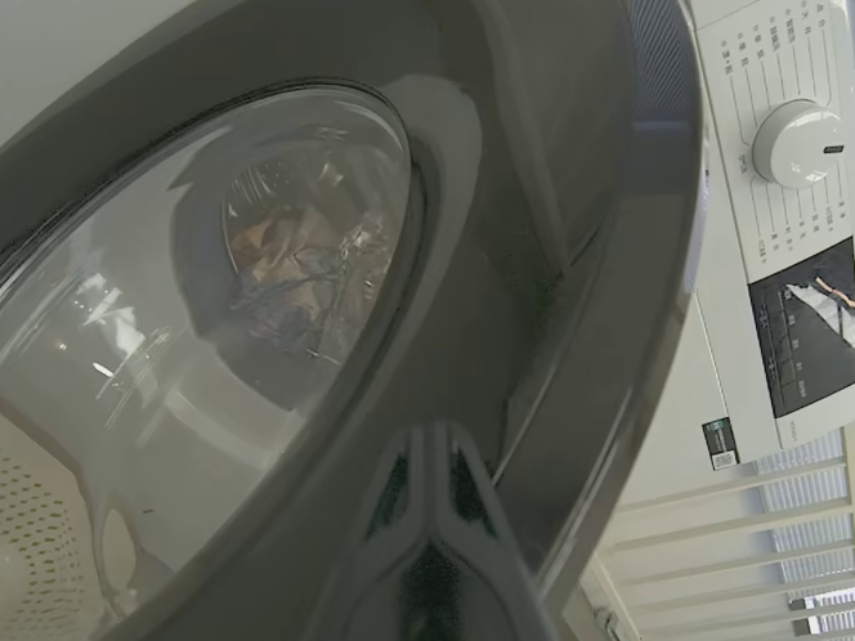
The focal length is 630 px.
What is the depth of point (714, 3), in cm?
34.0
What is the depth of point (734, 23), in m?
0.35
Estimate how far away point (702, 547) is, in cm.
158.0
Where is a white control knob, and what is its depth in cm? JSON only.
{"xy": [801, 134], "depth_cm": 36.9}
